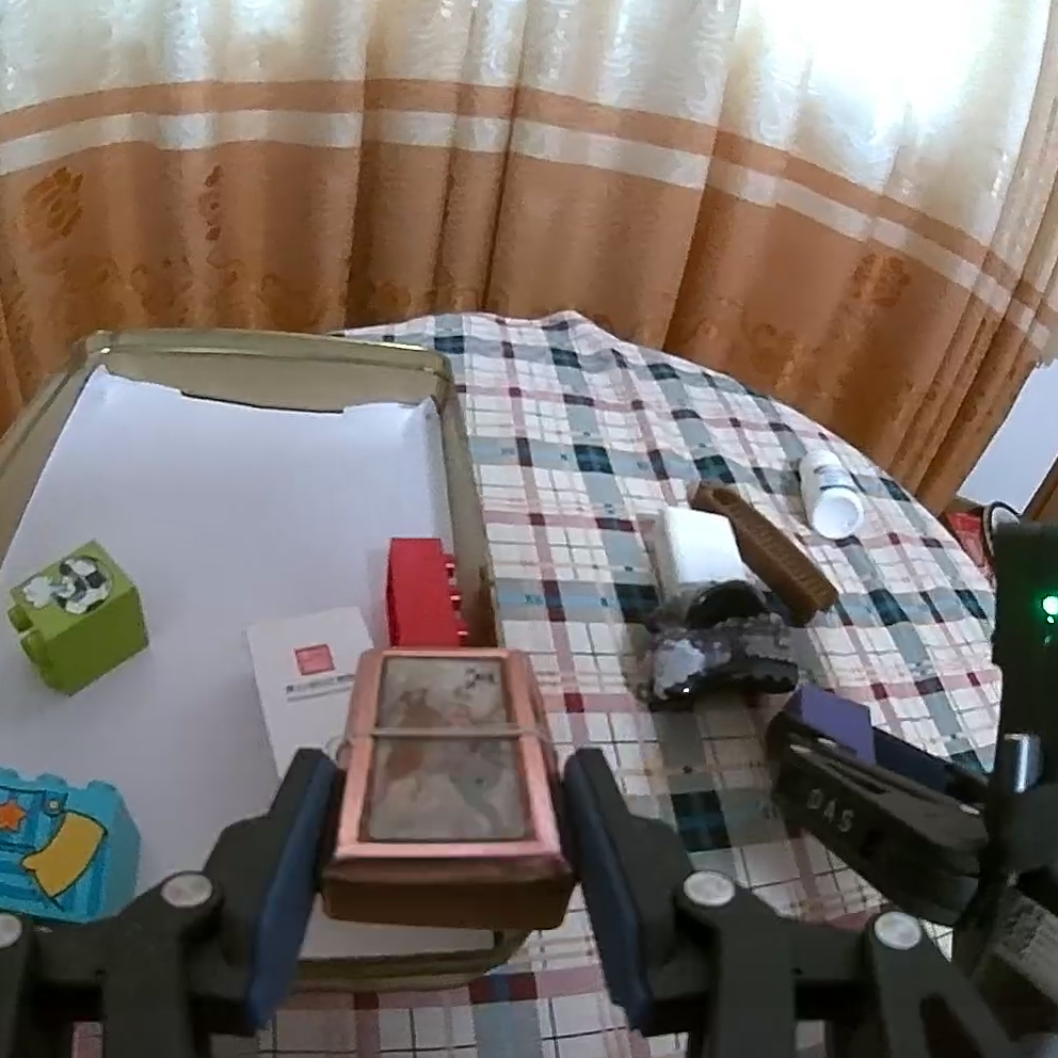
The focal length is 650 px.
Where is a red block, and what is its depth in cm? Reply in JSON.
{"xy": [423, 587], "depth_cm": 22.4}
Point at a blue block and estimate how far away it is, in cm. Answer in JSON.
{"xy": [14, 836], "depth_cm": 13.4}
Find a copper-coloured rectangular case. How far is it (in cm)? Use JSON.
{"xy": [446, 780], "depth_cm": 11.2}
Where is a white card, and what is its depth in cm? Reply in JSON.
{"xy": [306, 692], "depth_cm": 19.3}
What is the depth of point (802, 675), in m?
0.271
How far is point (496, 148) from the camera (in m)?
0.475
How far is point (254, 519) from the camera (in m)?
0.274
